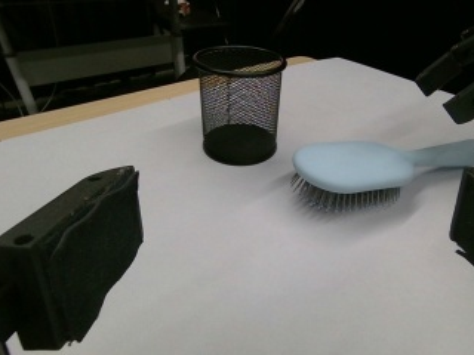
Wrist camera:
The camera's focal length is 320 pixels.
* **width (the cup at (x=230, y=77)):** 7.6 cm
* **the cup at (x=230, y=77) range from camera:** 28.0 cm
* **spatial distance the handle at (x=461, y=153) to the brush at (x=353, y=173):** 16.9 cm
